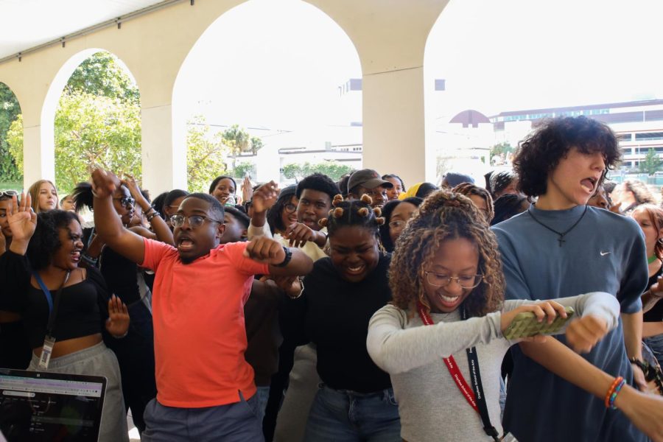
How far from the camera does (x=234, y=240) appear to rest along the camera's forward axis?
3.16m

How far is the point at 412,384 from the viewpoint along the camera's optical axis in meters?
1.71

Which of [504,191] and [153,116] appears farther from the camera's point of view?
[153,116]

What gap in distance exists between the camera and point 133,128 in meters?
11.6

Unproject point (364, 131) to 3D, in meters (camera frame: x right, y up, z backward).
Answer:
(0.37, 1.02, -6.30)

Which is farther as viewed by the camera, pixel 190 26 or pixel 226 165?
pixel 226 165

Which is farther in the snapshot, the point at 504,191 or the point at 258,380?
the point at 504,191

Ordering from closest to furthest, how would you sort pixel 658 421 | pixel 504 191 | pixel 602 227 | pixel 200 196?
pixel 658 421 < pixel 602 227 < pixel 200 196 < pixel 504 191

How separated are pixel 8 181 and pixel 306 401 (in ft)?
62.7

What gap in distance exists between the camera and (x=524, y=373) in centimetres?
191

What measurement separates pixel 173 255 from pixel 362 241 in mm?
870

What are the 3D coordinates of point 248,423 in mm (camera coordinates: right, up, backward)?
(-343, -837, -2291)

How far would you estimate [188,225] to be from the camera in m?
2.39

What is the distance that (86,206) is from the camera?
4555 millimetres

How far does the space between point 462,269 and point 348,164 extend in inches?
703

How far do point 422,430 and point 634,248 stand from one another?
98cm

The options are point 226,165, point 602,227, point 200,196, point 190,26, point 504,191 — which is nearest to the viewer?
point 602,227

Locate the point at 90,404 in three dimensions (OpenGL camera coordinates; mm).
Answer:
(-991, -755, -2273)

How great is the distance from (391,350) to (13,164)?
2030 centimetres

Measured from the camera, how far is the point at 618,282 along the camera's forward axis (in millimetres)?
1876

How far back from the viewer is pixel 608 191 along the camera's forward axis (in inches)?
201

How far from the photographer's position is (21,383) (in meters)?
2.32

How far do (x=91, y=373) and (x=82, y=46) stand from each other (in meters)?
9.27
